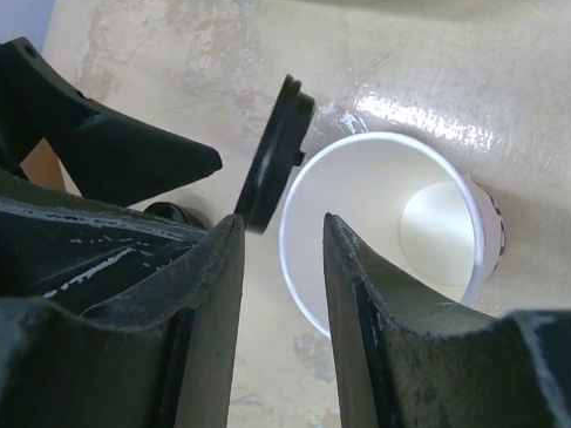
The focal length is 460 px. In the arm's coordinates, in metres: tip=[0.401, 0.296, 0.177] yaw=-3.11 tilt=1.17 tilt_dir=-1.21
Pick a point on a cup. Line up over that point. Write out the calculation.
Cup: pixel (426, 219)
Spot straight below the gripper: (447, 237)
Error right in the picture ≈ -0.013 m
Error up in the picture ≈ 0.011 m
Picture right, in the arm's axes = (cos(yaw), sin(yaw)) = (cos(-3.11), sin(-3.11)) = (-1.000, -0.032)
Picture up, in the arm's axes = (-sin(yaw), cos(yaw)) = (0.032, -1.000)
Move = error right × picture right + error up × picture up = -0.013 × (-1.000, -0.032) + 0.011 × (0.032, -1.000) = (0.013, -0.011) m
Goal = tip + move = (0.401, 0.296) + (0.013, -0.011) = (0.414, 0.285) m
Distance to move = √(0.013² + (-0.011)²) = 0.017 m
Already lined up (within 0.02 m)? 0.017 < 0.02, so yes
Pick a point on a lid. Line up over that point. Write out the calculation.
Lid: pixel (278, 153)
Spot straight below the gripper: (447, 237)
Error right in the picture ≈ -0.049 m
Error up in the picture ≈ 0.041 m
Picture right, in the arm's axes = (cos(yaw), sin(yaw)) = (cos(-3.11), sin(-3.11)) = (-1.000, -0.032)
Picture up, in the arm's axes = (-sin(yaw), cos(yaw)) = (0.032, -1.000)
Move = error right × picture right + error up × picture up = -0.049 × (-1.000, -0.032) + 0.041 × (0.032, -1.000) = (0.050, -0.039) m
Goal = tip + move = (0.401, 0.296) + (0.050, -0.039) = (0.451, 0.257) m
Distance to move = √(0.050² + (-0.039)²) = 0.063 m
Already lined up (within 0.02 m)? 0.063 ≥ 0.02, so no
